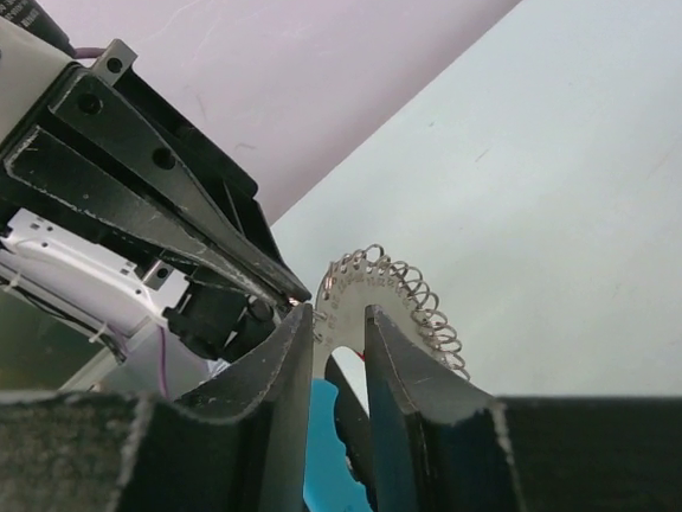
camera-nearest of the spot at (349, 84) and the spot at (381, 379):
The spot at (381, 379)
the spot at (349, 84)–the spot at (134, 328) distance:
58.1 centimetres
sensor-to-spot at (404, 2) distance:
76.4 centimetres
the spot at (635, 187)/the spot at (19, 333) farther from lens:
The spot at (19, 333)
